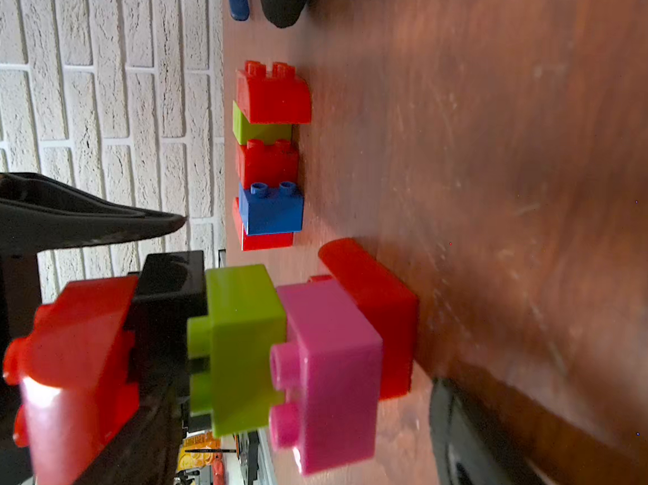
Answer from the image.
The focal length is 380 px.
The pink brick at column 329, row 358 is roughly 0.025 meters across.
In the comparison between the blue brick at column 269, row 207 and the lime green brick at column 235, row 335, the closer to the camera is the lime green brick.
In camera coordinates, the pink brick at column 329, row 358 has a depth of 0.083 meters.
